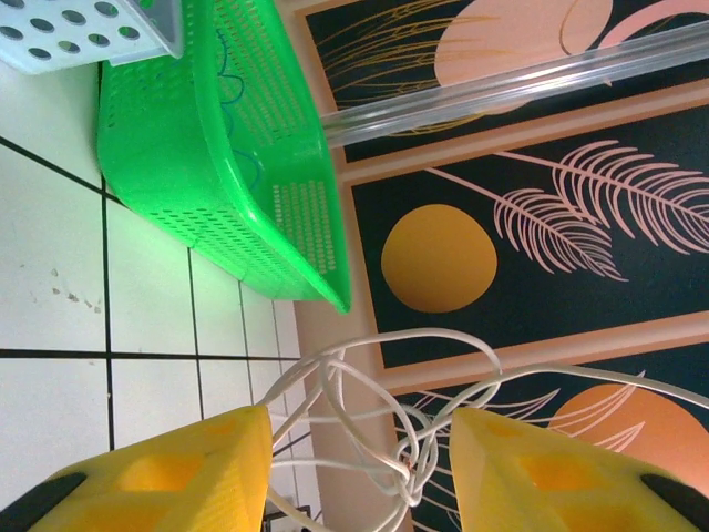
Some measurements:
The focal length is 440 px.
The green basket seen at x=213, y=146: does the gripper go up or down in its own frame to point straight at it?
up
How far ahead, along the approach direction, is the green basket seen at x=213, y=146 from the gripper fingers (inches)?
6.1 in
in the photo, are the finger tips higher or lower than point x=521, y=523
higher
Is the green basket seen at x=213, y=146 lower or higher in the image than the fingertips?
higher
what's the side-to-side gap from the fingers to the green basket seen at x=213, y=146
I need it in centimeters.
left: 7.2 cm
